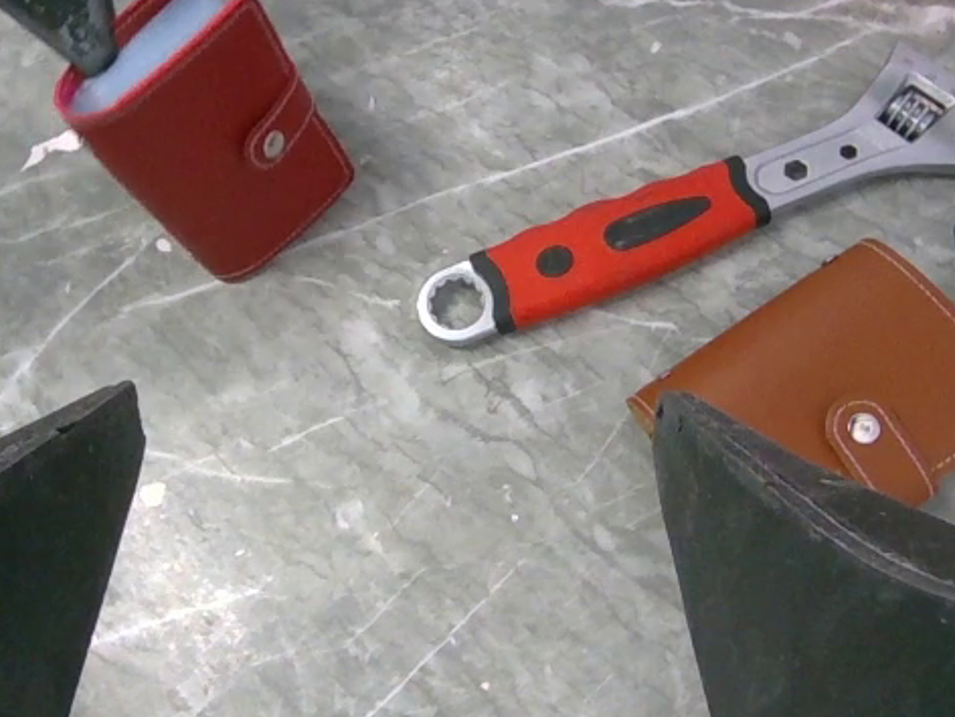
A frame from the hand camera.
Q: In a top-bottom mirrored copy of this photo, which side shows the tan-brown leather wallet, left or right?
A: right
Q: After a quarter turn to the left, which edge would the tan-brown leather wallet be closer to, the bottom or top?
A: top
